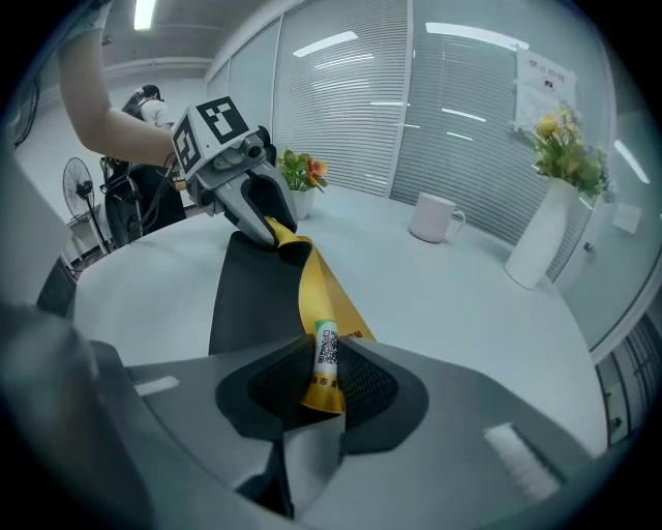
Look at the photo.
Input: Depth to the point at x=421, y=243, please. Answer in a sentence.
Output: From the viewpoint of this photo, the point at x=421, y=243 is 0.30 m away.
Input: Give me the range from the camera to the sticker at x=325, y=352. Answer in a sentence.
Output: The distance between the lens and the sticker at x=325, y=352 is 0.10 m.
